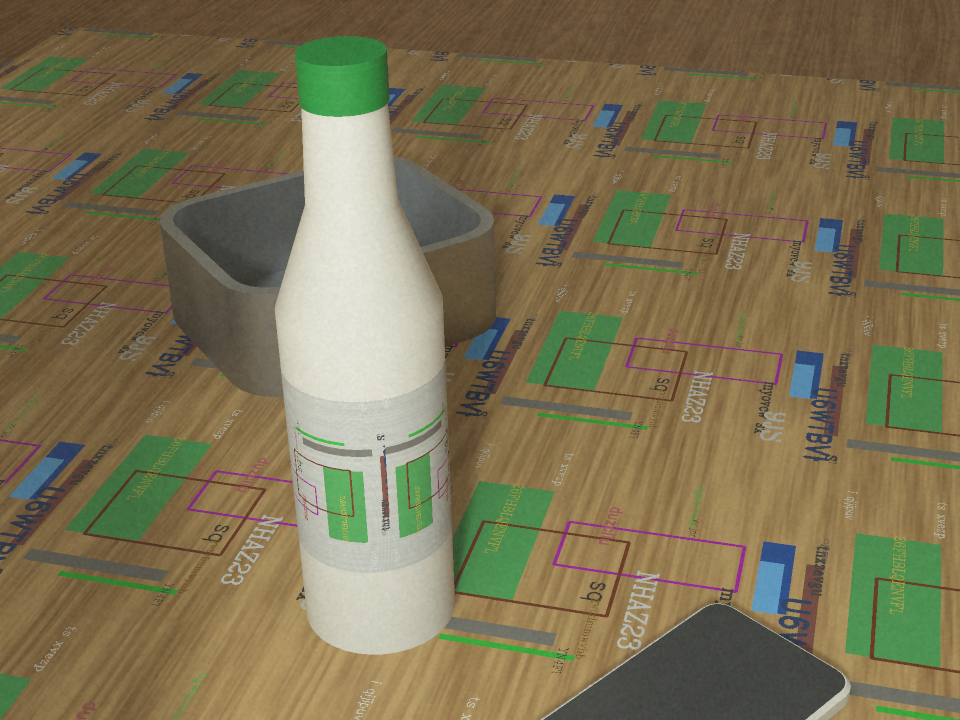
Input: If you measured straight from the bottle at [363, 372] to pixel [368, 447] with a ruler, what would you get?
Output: roughly 3.1 cm
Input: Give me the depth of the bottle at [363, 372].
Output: roughly 50.7 cm
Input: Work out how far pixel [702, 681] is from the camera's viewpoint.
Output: roughly 54.2 cm
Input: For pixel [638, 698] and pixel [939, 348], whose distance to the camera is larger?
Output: pixel [939, 348]
